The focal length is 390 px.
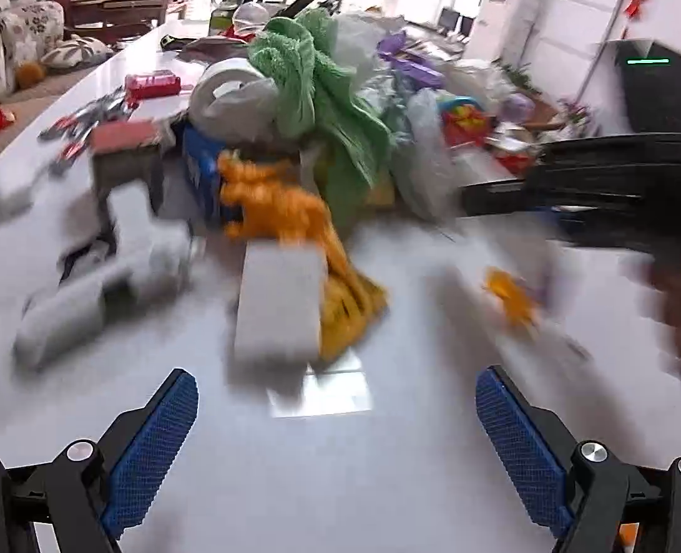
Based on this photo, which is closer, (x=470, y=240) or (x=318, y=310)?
(x=318, y=310)

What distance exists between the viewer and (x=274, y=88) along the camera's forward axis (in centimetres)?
22.7

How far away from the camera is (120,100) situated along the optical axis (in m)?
0.318

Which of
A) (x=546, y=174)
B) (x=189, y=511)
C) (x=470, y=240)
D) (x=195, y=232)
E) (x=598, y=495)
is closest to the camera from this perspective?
(x=598, y=495)

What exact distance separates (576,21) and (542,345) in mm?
3645

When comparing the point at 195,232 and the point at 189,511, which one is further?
the point at 195,232

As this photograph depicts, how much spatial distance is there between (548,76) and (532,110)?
329.6 cm

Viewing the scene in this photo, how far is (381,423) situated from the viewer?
0.162m

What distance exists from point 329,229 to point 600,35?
3494mm

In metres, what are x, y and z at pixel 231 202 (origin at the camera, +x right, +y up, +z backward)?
(-0.061, 0.041, -0.206)

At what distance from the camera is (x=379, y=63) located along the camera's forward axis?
0.263 metres

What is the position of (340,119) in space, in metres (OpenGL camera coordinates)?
(0.000, 0.102, -0.235)

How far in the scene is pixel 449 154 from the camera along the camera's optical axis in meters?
0.286

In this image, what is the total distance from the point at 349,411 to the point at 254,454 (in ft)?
0.155

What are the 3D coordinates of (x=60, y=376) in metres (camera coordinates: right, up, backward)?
(-0.126, -0.045, -0.135)

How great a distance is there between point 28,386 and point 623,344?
0.392 metres

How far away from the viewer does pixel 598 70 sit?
2.259m

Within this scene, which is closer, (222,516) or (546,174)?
(222,516)

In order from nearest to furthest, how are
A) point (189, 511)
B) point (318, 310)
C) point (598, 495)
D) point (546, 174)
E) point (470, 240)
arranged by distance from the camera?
point (598, 495) → point (189, 511) → point (546, 174) → point (318, 310) → point (470, 240)

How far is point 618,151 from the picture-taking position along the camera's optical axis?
128 millimetres

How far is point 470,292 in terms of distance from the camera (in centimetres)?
24.9

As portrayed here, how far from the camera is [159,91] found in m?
0.407

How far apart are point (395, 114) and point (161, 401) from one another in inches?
10.11
